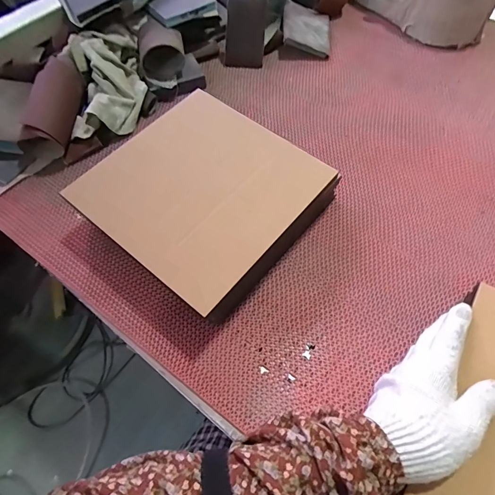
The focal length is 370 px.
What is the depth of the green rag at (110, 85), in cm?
59.4
